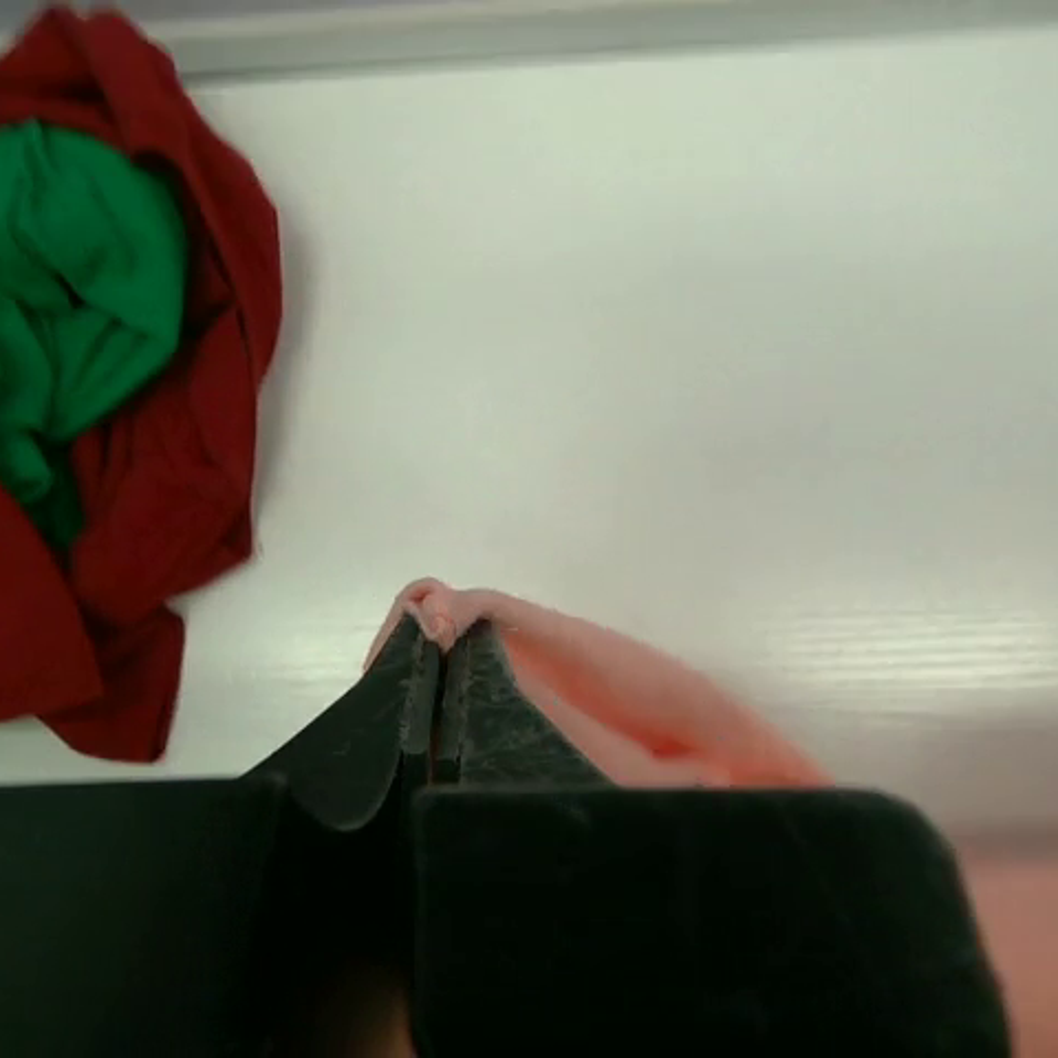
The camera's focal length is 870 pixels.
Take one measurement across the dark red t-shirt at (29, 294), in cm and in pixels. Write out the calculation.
Physical size ≈ 33.2 cm
Opposite edges: (8, 51), (69, 745)
Apparent size = √((69 - 8)² + (745 - 51)²) = 697 px
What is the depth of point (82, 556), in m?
0.358
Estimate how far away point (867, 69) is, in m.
0.400
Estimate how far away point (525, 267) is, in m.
0.402
